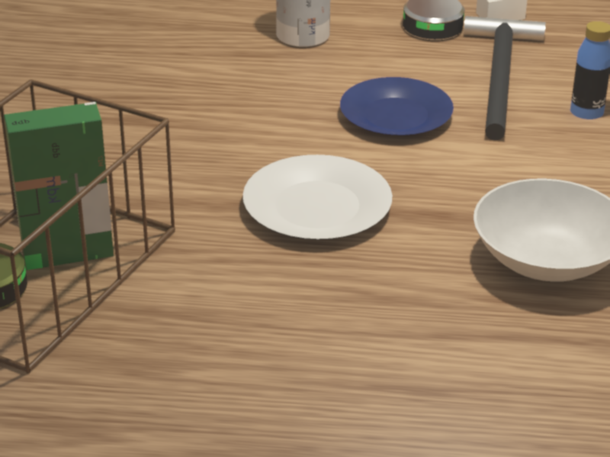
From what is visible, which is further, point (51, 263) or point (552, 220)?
point (552, 220)

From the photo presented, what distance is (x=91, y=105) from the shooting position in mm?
1474

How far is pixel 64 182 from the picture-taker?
1.482 metres

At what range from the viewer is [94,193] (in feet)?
4.919

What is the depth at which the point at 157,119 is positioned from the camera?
1.509 meters

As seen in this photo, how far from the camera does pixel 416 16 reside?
6.404 ft

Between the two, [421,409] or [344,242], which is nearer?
[421,409]

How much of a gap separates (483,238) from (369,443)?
29.4 centimetres

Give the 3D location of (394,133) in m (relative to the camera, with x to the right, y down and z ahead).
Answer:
(0.109, -0.116, 1.734)

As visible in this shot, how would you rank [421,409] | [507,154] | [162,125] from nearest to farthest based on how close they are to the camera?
[421,409], [162,125], [507,154]

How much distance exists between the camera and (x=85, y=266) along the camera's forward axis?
1.439m

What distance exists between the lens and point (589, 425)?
134.1 centimetres

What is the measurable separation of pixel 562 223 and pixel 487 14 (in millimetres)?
503

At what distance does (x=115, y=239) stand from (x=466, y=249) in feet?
1.268

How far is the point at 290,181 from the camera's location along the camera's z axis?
5.463 ft

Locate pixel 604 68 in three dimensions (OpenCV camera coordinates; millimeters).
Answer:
(371, -198, 1757)

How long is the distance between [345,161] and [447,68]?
0.967 ft
